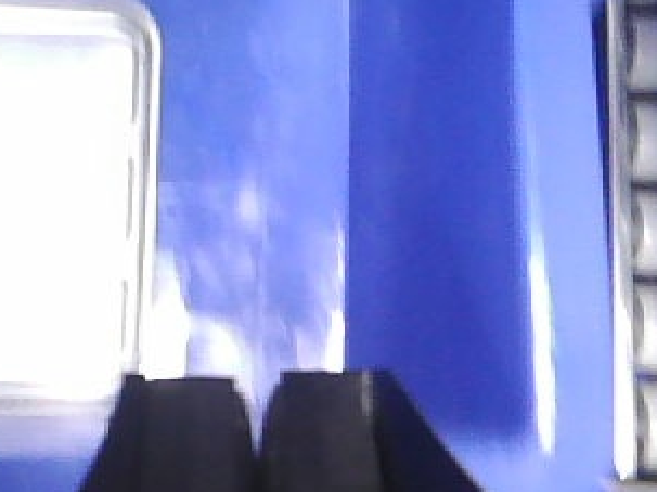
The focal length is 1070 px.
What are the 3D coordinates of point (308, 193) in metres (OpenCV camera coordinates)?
(-0.007, -0.018, 0.363)

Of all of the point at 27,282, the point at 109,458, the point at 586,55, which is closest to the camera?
the point at 109,458

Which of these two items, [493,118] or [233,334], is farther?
[233,334]

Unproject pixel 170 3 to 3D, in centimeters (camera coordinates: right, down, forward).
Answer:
(-5.5, -8.4, 36.5)

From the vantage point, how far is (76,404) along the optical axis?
0.331 meters

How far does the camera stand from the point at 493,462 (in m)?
0.216

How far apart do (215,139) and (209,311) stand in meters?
0.058

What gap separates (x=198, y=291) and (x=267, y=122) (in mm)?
62

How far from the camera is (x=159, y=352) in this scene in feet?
1.118

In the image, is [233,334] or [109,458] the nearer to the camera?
[109,458]

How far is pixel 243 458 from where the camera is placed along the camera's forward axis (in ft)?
0.314

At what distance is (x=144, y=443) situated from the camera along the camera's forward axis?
9.8 centimetres

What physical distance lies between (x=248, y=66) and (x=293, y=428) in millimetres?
277

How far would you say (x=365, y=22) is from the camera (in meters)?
0.372

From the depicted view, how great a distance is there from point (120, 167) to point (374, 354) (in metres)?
0.102

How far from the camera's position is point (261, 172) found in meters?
0.359

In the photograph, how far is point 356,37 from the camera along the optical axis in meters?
0.375

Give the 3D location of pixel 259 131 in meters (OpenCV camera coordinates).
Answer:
(-0.023, -0.039, 0.361)

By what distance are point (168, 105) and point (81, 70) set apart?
31 millimetres

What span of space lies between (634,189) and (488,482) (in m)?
0.214

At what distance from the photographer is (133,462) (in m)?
0.095

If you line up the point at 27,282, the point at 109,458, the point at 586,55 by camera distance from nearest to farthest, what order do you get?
the point at 109,458 → the point at 586,55 → the point at 27,282
